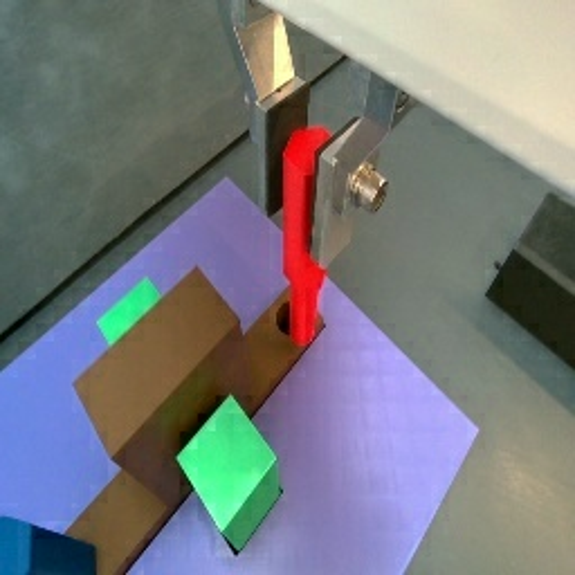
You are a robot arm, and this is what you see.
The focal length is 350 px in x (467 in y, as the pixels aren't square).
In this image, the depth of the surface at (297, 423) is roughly 20.5 centimetres.
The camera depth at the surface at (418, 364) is 27.7 centimetres.
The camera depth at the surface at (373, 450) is 19.7 centimetres.
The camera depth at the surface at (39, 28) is 29.4 centimetres.
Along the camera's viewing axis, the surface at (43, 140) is 30.0 centimetres out.
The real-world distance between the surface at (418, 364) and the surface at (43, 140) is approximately 34.5 centimetres.
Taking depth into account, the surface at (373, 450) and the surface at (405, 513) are 2.8 centimetres apart.
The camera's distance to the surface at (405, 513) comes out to 18.3 centimetres.
